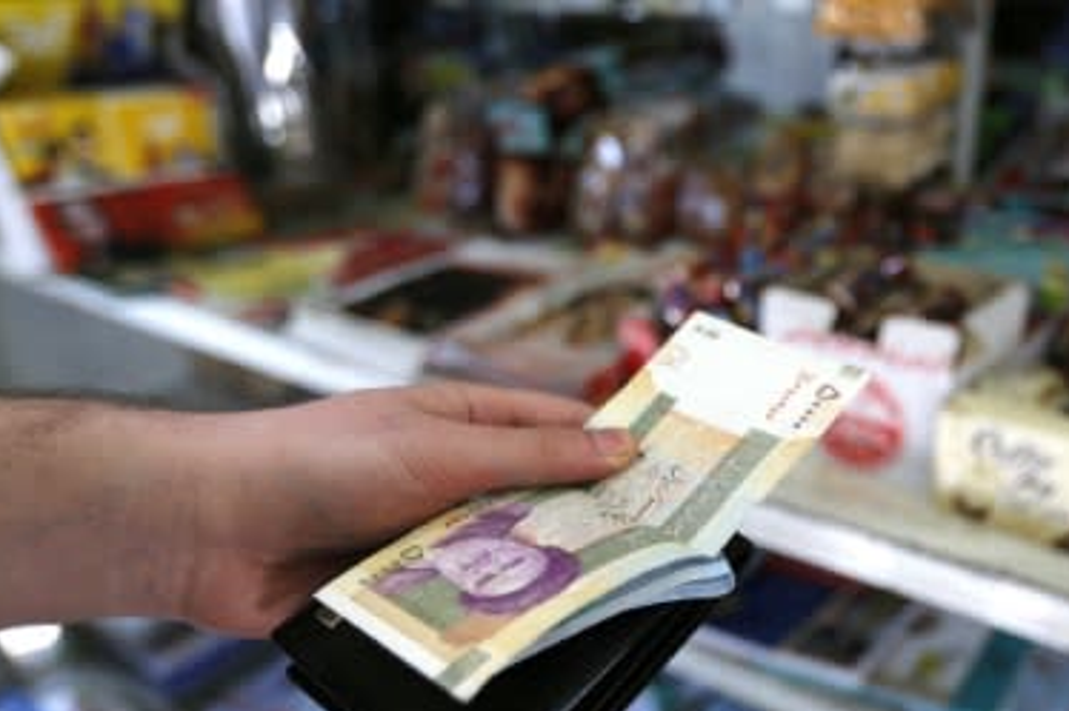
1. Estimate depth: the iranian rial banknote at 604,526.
Roughly 39.4cm.
